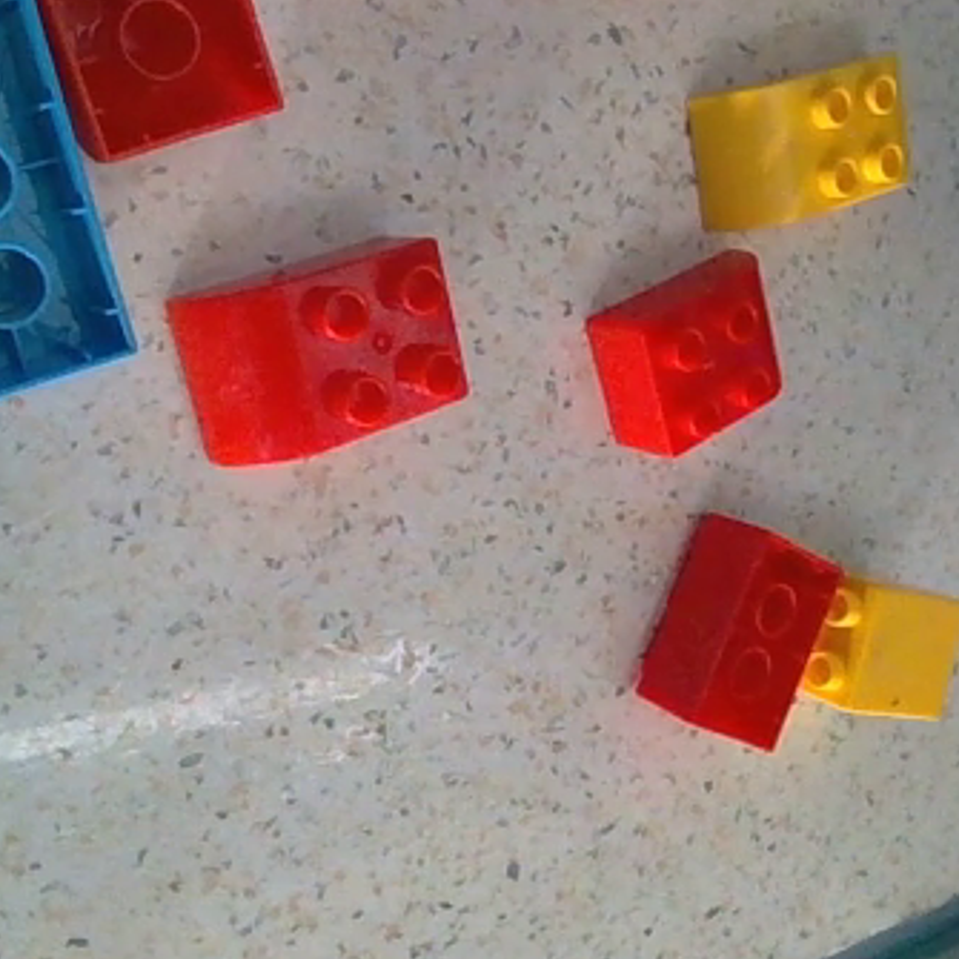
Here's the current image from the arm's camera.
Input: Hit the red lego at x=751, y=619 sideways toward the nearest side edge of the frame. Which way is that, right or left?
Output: right
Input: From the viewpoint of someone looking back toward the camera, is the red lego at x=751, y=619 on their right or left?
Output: left
